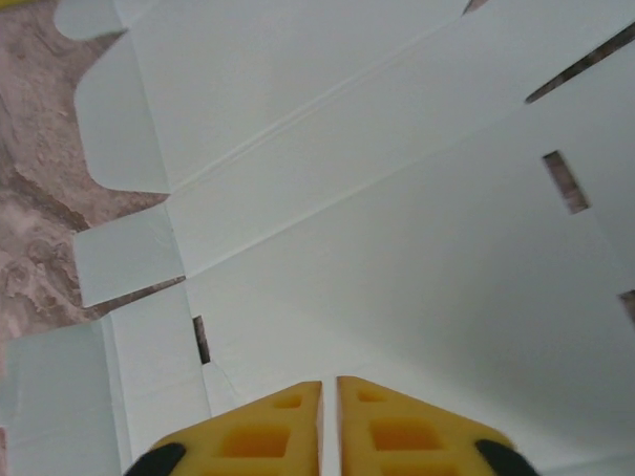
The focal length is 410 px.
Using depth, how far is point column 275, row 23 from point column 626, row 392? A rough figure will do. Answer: Roughly 18 cm.
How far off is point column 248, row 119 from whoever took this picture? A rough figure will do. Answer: Maybe 18 cm.
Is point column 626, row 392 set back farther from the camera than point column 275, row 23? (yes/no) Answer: no
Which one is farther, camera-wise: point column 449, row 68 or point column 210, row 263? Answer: Point column 210, row 263 is the more distant one.
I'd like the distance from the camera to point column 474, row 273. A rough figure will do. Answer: About 13 cm from the camera.
